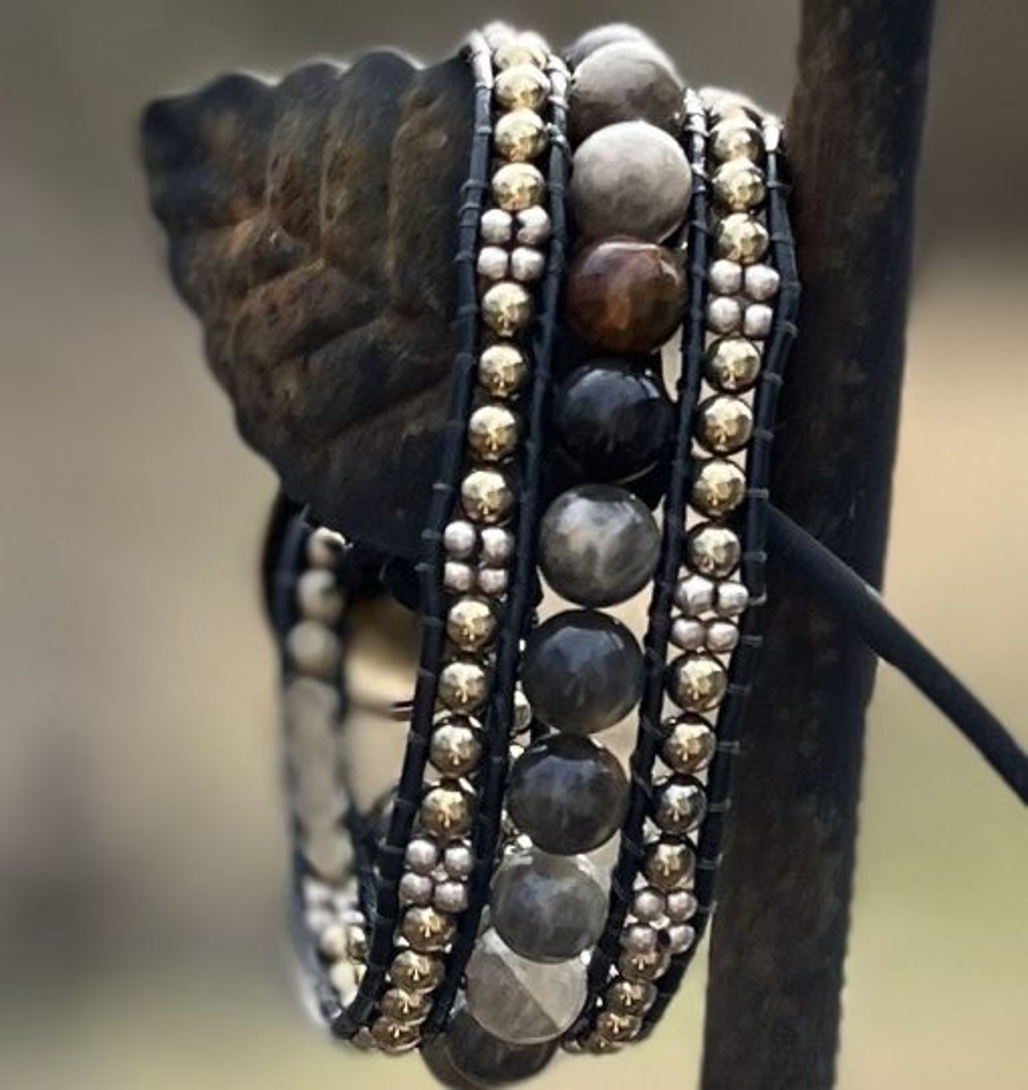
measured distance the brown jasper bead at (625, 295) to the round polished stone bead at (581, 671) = 19 mm
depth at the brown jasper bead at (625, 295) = 130 mm
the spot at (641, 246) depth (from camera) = 131 mm
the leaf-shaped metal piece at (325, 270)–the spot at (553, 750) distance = 28 mm
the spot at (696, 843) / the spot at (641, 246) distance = 31 mm
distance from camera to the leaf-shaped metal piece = 141 mm
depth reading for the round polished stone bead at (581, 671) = 133 mm
